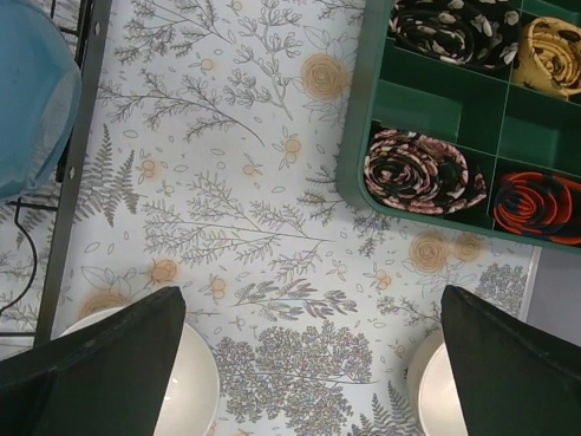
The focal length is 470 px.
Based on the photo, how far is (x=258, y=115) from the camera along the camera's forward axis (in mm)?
388

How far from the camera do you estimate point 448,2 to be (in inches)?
14.09

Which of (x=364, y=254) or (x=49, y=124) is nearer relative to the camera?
(x=49, y=124)

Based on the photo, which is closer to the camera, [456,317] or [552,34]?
[456,317]

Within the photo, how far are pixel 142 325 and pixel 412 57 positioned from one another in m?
0.308

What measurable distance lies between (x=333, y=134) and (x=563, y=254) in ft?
0.881

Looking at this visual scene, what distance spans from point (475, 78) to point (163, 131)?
9.83 inches

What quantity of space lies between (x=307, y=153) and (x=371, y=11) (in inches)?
4.88

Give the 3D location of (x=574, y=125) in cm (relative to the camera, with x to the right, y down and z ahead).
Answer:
(26.5, -8.6, 42.0)

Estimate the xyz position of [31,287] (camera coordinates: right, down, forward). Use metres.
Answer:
(-0.193, 0.052, 0.352)

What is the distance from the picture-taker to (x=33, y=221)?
35.3 centimetres

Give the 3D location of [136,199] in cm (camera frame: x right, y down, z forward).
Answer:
(-12.0, -1.4, 36.9)

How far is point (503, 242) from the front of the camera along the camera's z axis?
436 millimetres

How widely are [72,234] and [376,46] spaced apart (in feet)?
0.866

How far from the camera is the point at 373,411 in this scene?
0.409 meters

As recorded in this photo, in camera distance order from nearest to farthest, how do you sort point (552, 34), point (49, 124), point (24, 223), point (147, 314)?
point (147, 314), point (49, 124), point (24, 223), point (552, 34)

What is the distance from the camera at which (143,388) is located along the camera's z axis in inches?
4.53

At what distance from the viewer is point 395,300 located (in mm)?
413

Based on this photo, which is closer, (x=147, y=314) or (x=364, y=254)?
(x=147, y=314)

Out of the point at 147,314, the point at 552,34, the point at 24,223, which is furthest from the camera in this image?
the point at 552,34

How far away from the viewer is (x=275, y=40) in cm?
39.2

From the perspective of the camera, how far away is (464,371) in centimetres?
12.1

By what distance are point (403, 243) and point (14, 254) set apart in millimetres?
312
